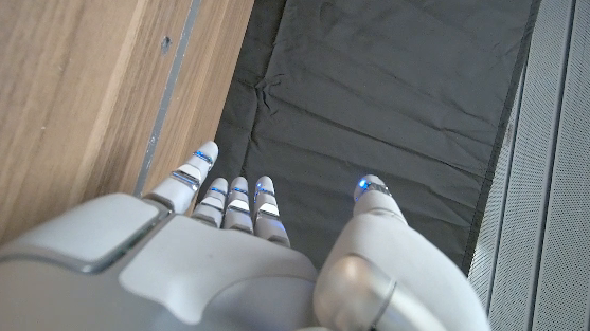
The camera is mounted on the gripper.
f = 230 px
(1) Guess how far the spot at 539,293 is from the lens. Measure in inches.
Solution: 45 inches
(2) how far between the spot at 55,35 and the spot at 518,294
Measure in inches.
Solution: 71 inches
(3) Is the spot at 287,192 more than 20 inches from where the picture was taken? (yes/no)
Solution: yes
(4) What distance separates the spot at 55,35 from the camera? Measure in inches.
Solution: 4 inches
(5) Quick one: depth of the spot at 192,26? Measure in inches.
Solution: 10 inches
(6) Tell me the distance between the spot at 192,26 and the spot at 364,138. Measure in inches.
Solution: 22 inches
(7) Find which of the spot at 364,138 and the spot at 518,294 lies farther from the camera.
Solution: the spot at 518,294
